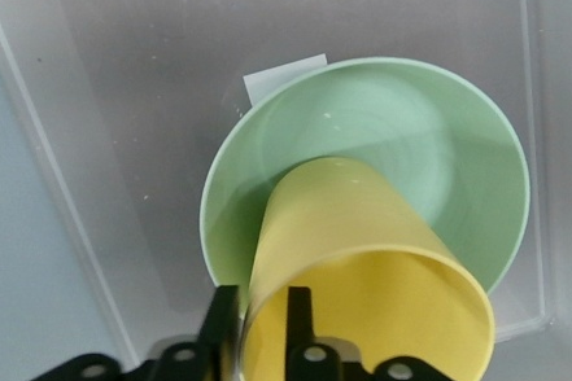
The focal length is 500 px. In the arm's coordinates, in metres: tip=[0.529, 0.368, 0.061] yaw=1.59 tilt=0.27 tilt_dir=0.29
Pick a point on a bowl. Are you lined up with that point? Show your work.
Bowl: pixel (466, 153)
Spot straight below the gripper: (260, 217)
Error right in the picture ≈ 0.092 m
Error up in the picture ≈ 0.026 m
Picture right, in the arm's axes = (cos(yaw), sin(yaw)) = (cos(1.59), sin(1.59)) = (-0.019, 1.000)
Picture up, in the arm's axes = (-sin(yaw), cos(yaw)) = (-1.000, -0.019)
Move = error right × picture right + error up × picture up = 0.092 × (-0.019, 1.000) + 0.026 × (-1.000, -0.019) = (-0.028, 0.092) m
New position = tip + move = (0.529, 0.368) + (-0.028, 0.092) = (0.501, 0.460) m
Distance to move = √((-0.028)² + 0.092²) = 0.096 m
Lined up (within 0.02 m)? 0.096 ≥ 0.02, so no
